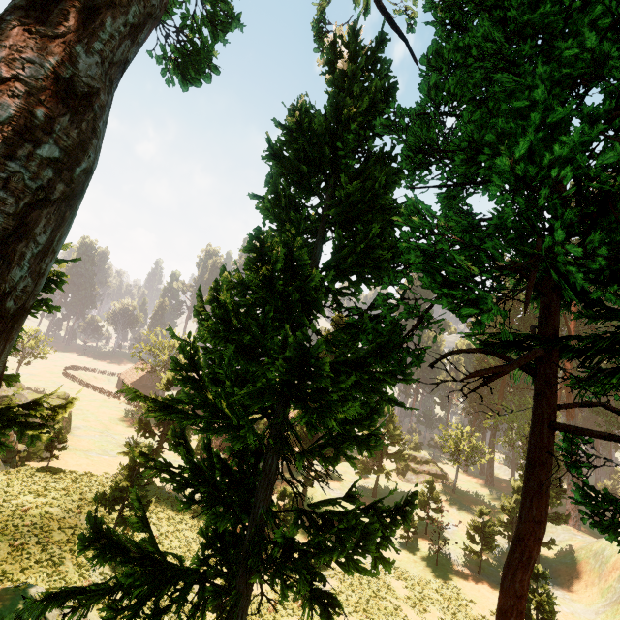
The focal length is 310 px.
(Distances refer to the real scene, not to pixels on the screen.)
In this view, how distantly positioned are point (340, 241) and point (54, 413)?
44.3ft

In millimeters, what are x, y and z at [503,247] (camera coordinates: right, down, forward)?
(3663, -1184, 5875)

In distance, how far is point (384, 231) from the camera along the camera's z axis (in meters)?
8.81

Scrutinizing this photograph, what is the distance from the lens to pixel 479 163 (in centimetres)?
822

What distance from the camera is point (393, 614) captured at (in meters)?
22.4

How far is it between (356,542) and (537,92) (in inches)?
341

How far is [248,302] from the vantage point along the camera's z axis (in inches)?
340

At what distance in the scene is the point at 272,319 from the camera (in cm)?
896

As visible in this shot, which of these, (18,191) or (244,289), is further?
(244,289)

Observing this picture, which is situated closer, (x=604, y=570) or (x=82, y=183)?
(x=82, y=183)

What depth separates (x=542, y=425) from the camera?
793 centimetres

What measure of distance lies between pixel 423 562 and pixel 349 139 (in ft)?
127

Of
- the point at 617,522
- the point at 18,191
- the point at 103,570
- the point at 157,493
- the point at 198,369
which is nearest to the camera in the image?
the point at 18,191

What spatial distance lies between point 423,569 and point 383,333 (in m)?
34.1

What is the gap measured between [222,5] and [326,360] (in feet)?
47.8

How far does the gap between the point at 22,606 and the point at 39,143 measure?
57.8 ft

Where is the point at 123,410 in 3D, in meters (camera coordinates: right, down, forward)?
(-33.91, 18.23, 56.38)

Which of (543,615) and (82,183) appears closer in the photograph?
(82,183)

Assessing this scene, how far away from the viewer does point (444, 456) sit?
76.8 metres

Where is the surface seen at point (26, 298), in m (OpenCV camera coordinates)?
(-2.97, -0.12, 3.25)

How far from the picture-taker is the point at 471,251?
6.87 meters

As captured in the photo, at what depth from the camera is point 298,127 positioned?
9.31 metres

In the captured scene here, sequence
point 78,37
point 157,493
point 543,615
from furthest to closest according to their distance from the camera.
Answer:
point 157,493 > point 543,615 > point 78,37
